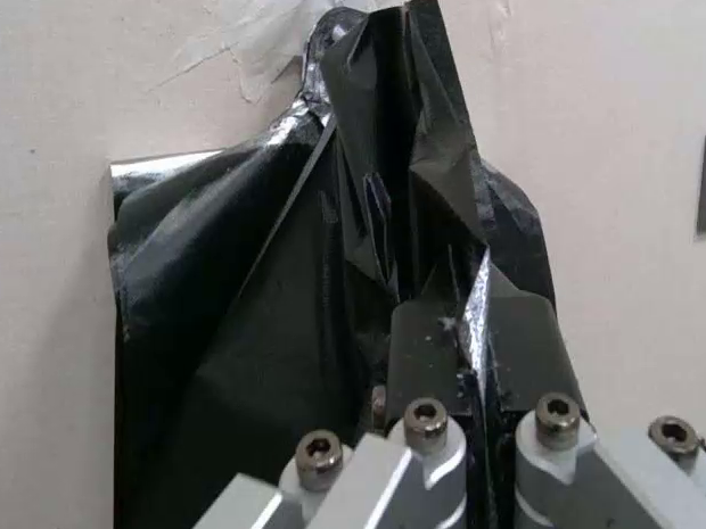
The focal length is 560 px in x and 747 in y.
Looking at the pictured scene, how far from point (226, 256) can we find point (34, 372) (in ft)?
0.427

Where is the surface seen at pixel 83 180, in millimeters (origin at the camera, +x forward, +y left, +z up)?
(335, 152, 36)

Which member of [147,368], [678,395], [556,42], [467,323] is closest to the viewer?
[467,323]

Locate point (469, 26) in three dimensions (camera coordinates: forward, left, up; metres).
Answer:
(0.413, -0.089, 0.136)

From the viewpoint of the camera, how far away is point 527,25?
0.435 m

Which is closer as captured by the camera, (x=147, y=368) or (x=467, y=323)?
(x=467, y=323)

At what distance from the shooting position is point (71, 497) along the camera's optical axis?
1.207 ft

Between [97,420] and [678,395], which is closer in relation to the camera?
[97,420]

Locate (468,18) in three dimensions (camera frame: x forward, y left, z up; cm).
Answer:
(41.0, -8.8, 14.0)

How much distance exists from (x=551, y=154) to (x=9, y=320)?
0.402 metres

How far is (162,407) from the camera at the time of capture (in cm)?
32.0

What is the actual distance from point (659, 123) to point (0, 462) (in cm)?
57.7

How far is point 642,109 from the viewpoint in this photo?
51.2 cm

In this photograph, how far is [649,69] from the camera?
1.660ft

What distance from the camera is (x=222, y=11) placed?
345 millimetres

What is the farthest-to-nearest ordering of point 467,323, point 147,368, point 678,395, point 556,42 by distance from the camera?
point 678,395
point 556,42
point 147,368
point 467,323

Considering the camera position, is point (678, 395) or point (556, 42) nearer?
point (556, 42)

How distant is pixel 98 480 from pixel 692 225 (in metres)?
0.591

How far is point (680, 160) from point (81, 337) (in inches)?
21.93

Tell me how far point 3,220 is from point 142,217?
79 millimetres

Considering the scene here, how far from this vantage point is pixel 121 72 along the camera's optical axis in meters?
0.330

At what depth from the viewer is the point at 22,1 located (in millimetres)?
306

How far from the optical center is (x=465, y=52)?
41.5cm
